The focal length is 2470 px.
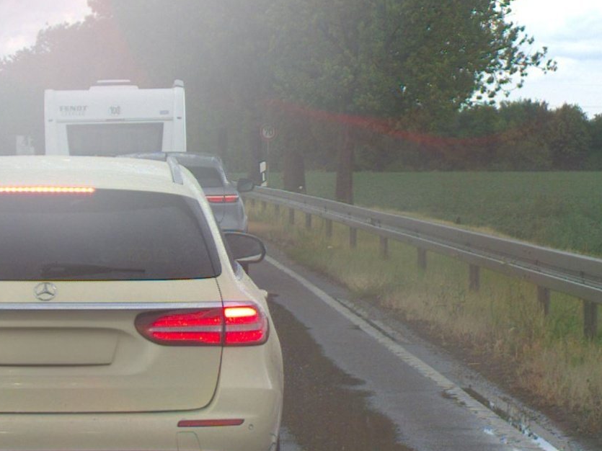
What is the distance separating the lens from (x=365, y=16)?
66.4m

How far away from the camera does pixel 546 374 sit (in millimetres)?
16004

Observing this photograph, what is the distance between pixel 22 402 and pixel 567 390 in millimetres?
6654

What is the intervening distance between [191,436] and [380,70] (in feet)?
202

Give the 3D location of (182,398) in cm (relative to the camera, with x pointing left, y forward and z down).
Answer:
(42, 876, 61)

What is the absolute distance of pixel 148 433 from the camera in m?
8.63

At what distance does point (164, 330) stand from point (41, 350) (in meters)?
0.45

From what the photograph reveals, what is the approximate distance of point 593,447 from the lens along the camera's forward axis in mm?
12516

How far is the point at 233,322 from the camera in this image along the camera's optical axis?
8.72 meters

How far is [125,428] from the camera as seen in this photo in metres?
8.71

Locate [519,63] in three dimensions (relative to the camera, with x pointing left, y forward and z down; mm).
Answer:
(-5912, 67172, -4368)

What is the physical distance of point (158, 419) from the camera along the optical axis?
28.6 ft

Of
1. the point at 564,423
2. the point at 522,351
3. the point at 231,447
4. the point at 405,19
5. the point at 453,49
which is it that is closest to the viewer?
the point at 231,447

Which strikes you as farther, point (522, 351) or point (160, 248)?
point (522, 351)

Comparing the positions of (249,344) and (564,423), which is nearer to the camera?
(249,344)

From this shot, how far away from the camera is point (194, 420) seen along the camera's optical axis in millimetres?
8749

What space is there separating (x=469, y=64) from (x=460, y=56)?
714 centimetres

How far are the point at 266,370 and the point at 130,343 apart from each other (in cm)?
49

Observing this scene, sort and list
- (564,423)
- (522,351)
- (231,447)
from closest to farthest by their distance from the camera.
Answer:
1. (231,447)
2. (564,423)
3. (522,351)

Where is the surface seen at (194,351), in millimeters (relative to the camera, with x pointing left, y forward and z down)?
(377, 8734, 445)

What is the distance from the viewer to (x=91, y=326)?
343 inches

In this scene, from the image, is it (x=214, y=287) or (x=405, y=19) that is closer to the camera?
(x=214, y=287)

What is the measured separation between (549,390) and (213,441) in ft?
22.0
